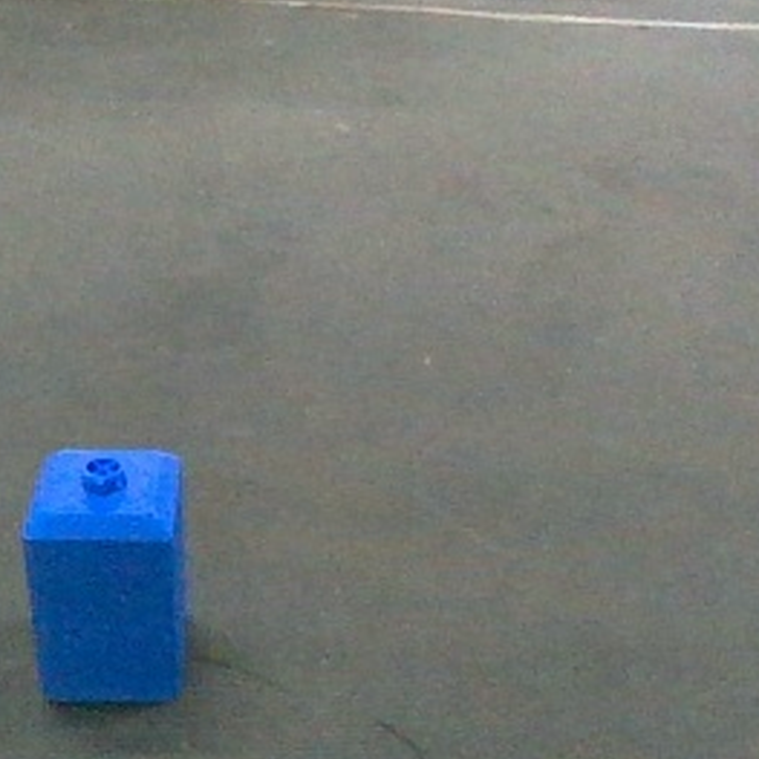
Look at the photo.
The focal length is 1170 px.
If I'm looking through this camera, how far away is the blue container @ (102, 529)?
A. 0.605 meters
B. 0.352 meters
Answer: B
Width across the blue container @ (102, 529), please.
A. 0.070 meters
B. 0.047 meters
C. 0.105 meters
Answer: B
